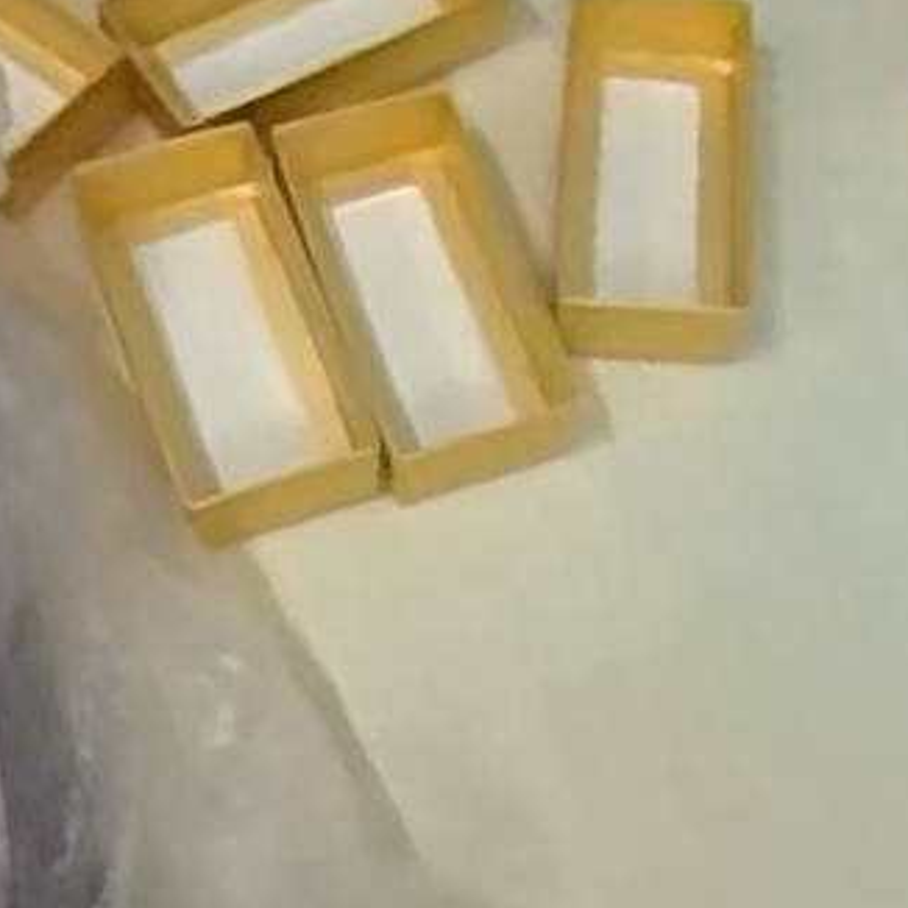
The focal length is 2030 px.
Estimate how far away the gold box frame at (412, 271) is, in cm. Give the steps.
Edges: (372, 101), (506, 475)
Real size ≈ 11.6 cm
Size in the image = √((506 - 372)² + (475 - 101)²) = 397 px
Depth = focal length × real size / size in the image = 2030 × 11.6 / 397 = 59.3 cm
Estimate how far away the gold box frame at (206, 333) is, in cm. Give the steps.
Edges: (152, 142), (292, 525)
Real size ≈ 11.6 cm
Size in the image = √((292 - 152)² + (525 - 142)²) = 408 px
Depth = focal length × real size / size in the image = 2030 × 11.6 / 408 = 57.7 cm
